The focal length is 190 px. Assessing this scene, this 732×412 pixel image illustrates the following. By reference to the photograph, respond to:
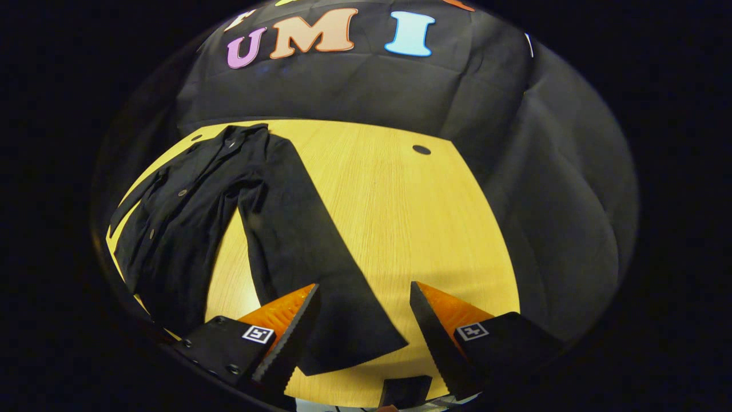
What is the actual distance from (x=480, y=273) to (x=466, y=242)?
0.205 ft

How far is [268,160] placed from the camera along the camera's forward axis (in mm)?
348

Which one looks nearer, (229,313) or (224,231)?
(229,313)

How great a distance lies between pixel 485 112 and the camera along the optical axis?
0.463 m

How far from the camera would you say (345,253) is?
23.9cm

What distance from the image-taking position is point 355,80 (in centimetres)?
51.0

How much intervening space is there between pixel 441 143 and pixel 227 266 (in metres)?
0.661

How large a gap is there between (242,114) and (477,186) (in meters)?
1.078

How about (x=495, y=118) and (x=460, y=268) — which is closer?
(x=460, y=268)

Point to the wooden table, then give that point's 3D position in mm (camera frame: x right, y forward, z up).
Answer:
(401, 218), at (61, 291, 11)

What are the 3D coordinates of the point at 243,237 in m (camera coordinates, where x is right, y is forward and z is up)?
(-0.173, 0.234, -0.022)

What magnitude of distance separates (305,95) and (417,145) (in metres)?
0.534

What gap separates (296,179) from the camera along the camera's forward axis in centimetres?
32.3

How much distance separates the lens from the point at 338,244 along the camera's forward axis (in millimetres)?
247

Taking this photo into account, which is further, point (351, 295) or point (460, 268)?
point (460, 268)

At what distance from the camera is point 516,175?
1.697ft

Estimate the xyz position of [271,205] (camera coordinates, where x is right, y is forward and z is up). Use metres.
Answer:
(-0.147, 0.280, 0.034)

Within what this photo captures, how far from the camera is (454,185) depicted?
37.2cm
